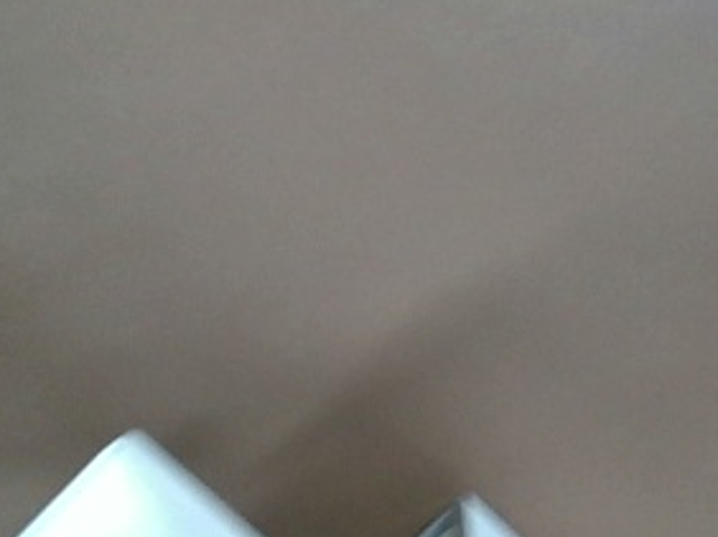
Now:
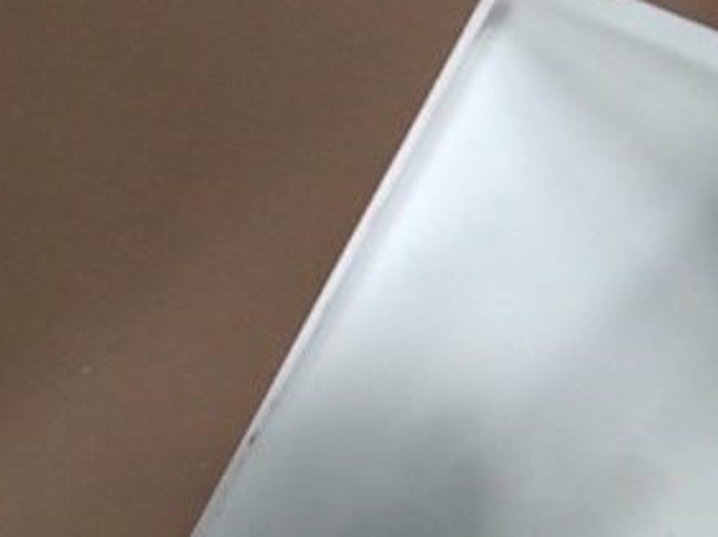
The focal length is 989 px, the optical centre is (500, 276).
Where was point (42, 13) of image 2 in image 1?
out of view
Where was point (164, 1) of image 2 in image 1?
[77, 222]
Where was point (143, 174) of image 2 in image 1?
[37, 321]
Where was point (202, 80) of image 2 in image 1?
[88, 275]
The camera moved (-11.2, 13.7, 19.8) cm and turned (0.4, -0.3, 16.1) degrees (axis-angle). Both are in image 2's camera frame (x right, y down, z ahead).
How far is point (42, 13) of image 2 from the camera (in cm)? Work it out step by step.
Same point in image 1: out of view, so can't triangulate
Depth ≈ 34.3 cm
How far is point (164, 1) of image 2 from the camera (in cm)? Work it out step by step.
Same point in image 1: (77, 222)
Lens distortion: small
With the camera's turn undone = (77, 222) rotated by (-0.4, 0.3, -16.1) degrees = (86, 347)
Disparity in y = 347 − 1 = 346 px
Pixels from centre = 347 − 276 = 71 px
Depth = (focal length × move down − pixels from centre × move ahead) ÷ disparity = (989 × 13.7 − 71 × 19.8) ÷ 346 = (13549.3 − 1405.8) ÷ 346 = 12143.5 ÷ 346 = 35.1 cm
